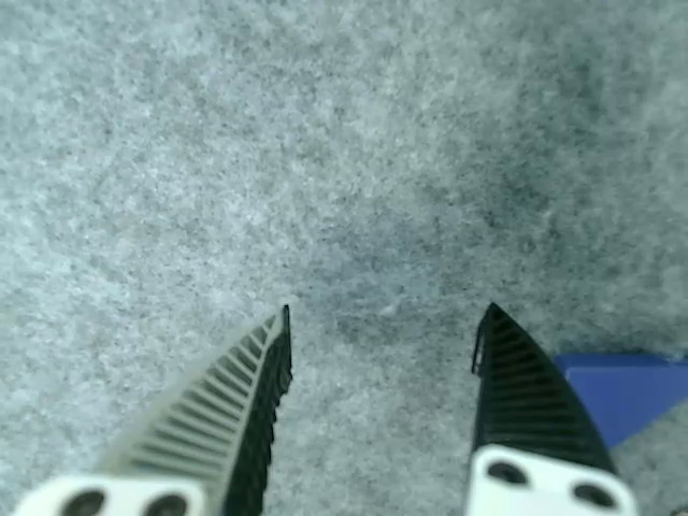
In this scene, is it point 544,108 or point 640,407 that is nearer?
point 544,108

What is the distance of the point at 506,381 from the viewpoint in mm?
96

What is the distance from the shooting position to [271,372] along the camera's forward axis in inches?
4.09

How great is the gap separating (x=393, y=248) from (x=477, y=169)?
1.17 inches

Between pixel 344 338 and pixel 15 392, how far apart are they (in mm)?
97

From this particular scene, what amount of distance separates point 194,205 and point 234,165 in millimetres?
15

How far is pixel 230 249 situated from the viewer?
0.129m

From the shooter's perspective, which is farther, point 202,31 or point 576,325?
point 576,325

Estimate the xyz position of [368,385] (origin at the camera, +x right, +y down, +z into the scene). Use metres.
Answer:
(0.008, 0.038, 0.146)

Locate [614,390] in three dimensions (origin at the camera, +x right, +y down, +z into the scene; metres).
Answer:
(0.078, 0.038, 0.141)

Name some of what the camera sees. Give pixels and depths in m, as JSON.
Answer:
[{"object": "blue triangle", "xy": [630, 388], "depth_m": 0.141}]

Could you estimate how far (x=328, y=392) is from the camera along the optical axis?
14.6cm

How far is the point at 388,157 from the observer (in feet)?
0.403

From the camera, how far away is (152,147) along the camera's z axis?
119mm

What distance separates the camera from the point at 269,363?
4.14 inches

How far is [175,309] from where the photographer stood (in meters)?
0.134

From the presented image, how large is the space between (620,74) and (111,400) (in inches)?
6.38
